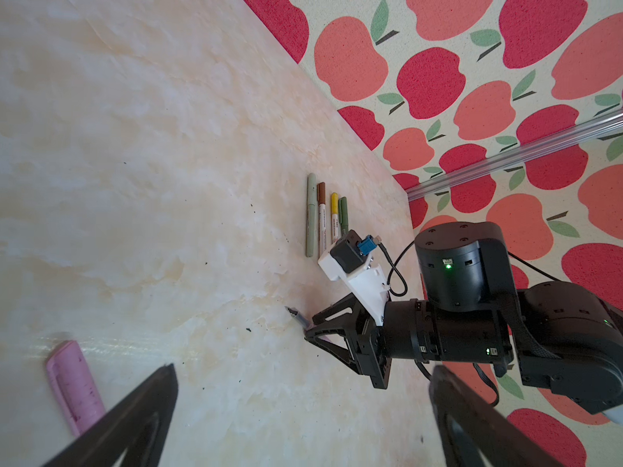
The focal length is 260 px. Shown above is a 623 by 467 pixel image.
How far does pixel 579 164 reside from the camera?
0.719 metres

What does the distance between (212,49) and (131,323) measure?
1.062 feet

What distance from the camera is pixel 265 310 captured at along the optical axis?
30.5 cm

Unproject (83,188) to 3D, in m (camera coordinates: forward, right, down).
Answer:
(0.192, -0.174, -0.032)

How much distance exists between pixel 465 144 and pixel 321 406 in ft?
2.556

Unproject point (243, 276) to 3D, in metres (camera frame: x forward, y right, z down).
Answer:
(0.291, -0.077, 0.045)

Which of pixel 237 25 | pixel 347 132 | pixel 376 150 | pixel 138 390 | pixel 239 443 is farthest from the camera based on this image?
pixel 376 150

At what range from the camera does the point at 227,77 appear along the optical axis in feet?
1.139

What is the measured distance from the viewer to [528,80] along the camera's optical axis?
2.036 feet

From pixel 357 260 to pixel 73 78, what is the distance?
289mm

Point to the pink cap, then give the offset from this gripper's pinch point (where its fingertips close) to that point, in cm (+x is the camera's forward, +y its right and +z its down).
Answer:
(72, 384), offset (6.2, -14.3, 3.8)

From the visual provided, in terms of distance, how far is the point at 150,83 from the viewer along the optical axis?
0.255 metres

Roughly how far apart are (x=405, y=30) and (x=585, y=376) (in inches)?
22.47

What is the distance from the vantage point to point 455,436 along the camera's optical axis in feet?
0.275

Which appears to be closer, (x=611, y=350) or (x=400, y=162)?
(x=611, y=350)

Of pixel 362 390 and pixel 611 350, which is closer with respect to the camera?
pixel 611 350

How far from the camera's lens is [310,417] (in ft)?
1.053

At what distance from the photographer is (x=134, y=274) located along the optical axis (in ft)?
0.676
